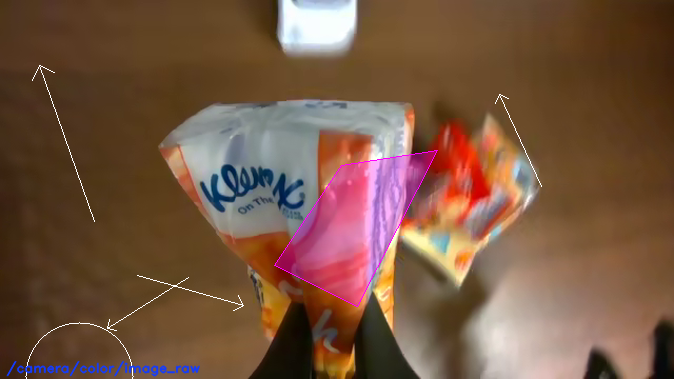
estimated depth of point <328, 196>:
0.069 m
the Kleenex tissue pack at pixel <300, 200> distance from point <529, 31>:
0.665 m
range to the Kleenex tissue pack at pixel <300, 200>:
0.071 m
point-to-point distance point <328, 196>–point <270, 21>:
0.444 m
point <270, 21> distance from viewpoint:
0.444 m
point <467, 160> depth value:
0.449 m
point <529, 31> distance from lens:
0.577 m
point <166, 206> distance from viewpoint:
0.398 m
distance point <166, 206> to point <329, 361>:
0.375 m
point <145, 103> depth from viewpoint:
0.396 m
